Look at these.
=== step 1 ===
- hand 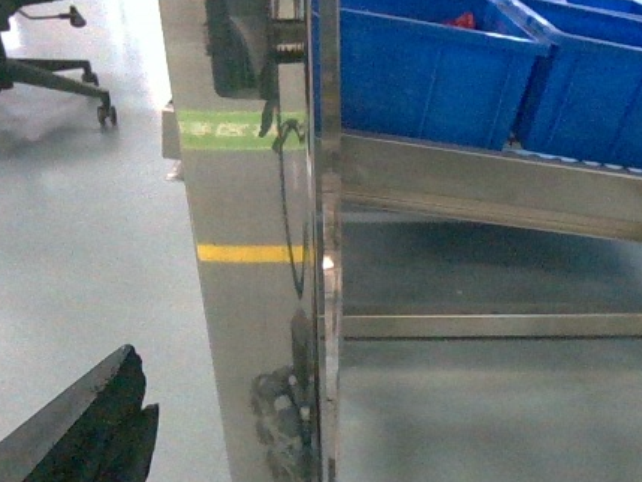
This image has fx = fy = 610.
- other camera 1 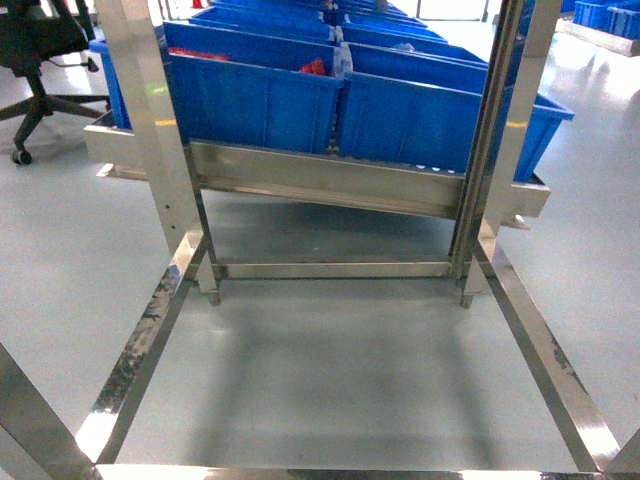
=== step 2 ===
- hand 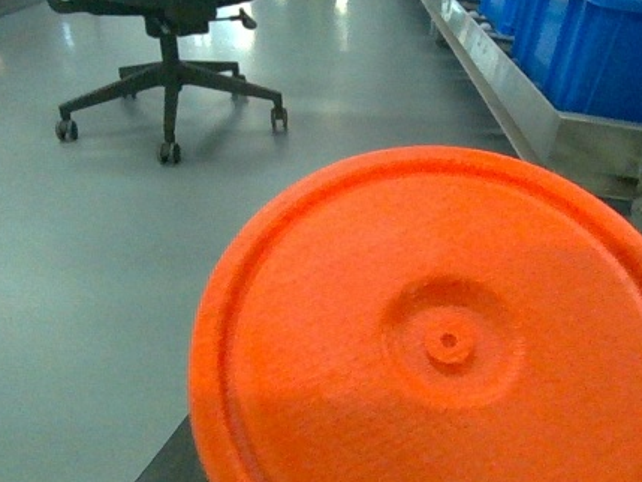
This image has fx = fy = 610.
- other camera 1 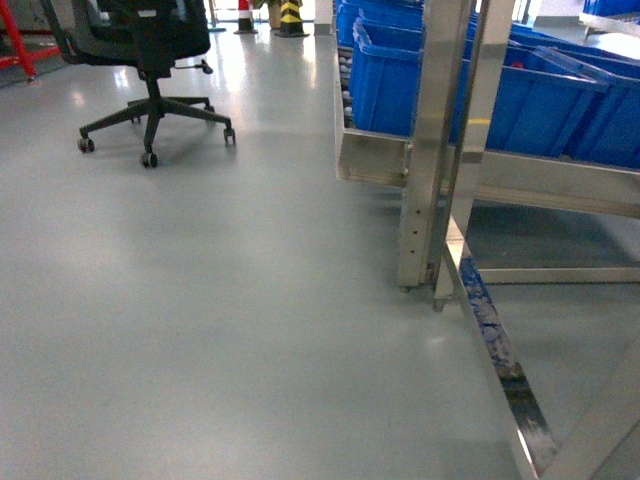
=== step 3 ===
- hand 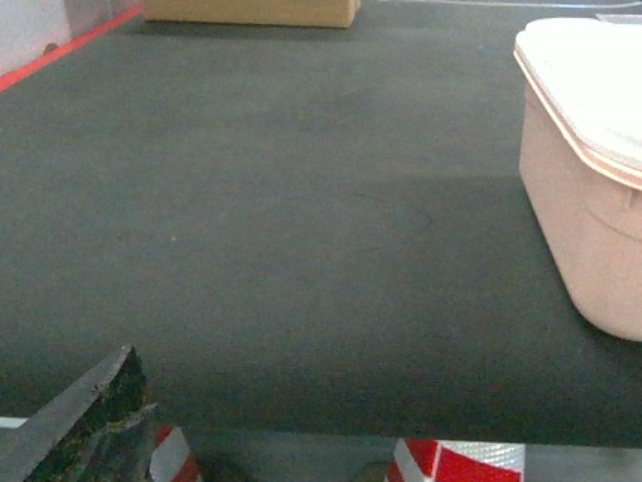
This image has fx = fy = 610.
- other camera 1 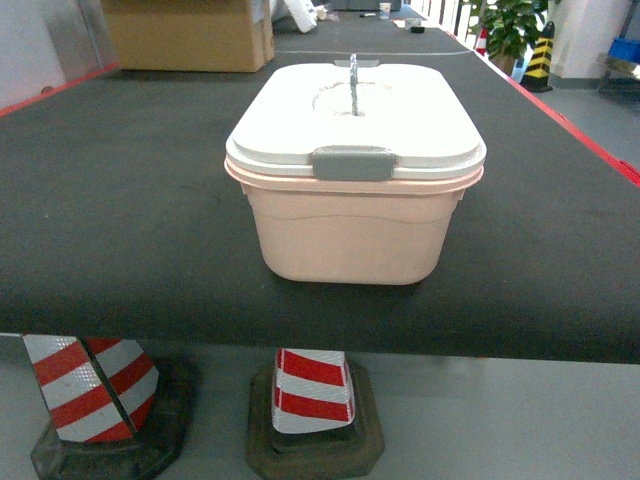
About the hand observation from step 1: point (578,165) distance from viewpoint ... 0.839 meters
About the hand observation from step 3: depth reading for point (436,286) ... 0.486 meters
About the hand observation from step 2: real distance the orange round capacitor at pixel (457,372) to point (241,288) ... 0.024 meters
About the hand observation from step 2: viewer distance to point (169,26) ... 1.570 meters
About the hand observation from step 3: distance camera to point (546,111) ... 0.483 meters
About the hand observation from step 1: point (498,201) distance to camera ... 0.857 meters
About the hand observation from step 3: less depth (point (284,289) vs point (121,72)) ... point (284,289)
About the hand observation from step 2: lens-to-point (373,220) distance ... 0.064 meters
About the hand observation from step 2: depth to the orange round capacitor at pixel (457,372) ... 0.062 meters
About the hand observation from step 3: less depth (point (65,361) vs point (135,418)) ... point (135,418)
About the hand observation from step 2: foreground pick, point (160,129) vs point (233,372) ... point (233,372)
